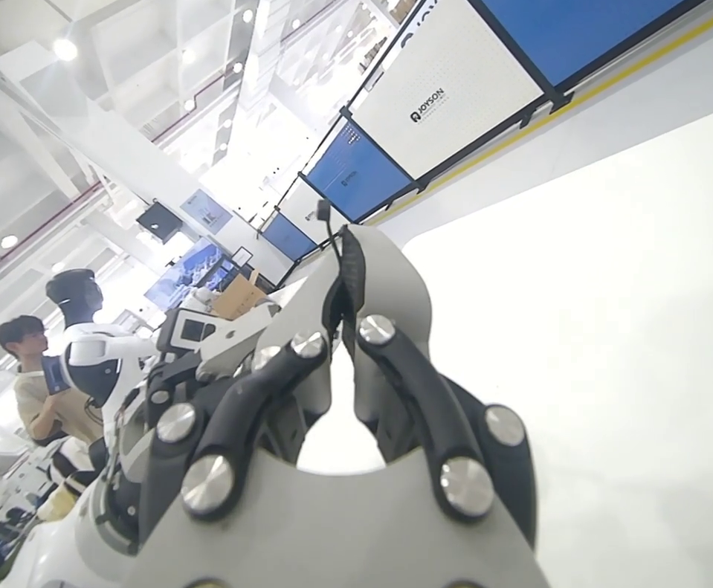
(1) If I'm looking through this camera, how far away is the spot at pixel <659, 332>, in m?
Solution: 0.24 meters.
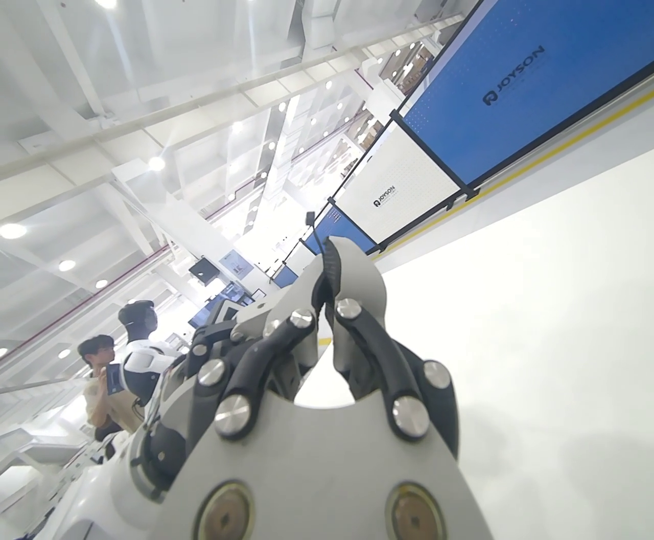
(2) If I'm looking through this camera, how far away is the spot at pixel <298, 54>, in m?
Solution: 7.75 meters.
